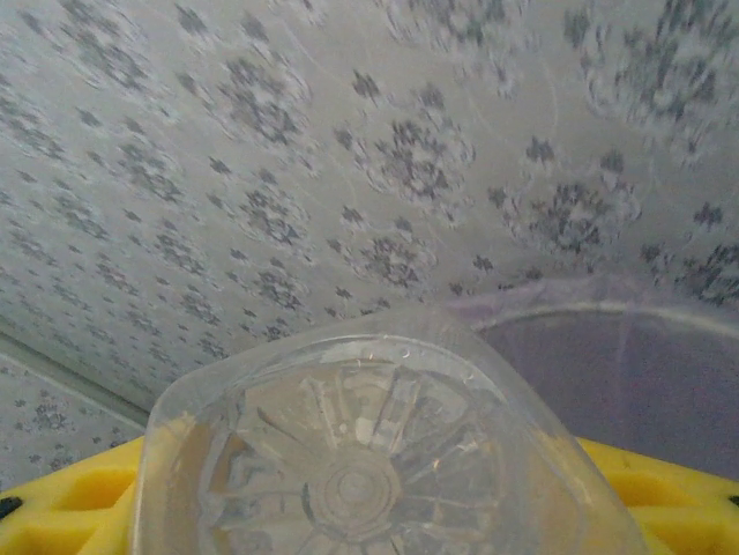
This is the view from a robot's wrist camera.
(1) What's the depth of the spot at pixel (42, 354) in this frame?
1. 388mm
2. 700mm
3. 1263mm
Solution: 2.
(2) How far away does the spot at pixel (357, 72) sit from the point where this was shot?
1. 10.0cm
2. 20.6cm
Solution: 2.
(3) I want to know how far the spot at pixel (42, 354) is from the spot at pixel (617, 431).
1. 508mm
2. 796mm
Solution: 2.
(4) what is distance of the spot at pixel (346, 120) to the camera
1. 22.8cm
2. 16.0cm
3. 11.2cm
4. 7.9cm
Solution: 1.
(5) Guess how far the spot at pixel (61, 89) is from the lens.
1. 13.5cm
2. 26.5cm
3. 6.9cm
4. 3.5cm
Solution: 2.
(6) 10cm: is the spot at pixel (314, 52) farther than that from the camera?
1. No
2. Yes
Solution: 2.
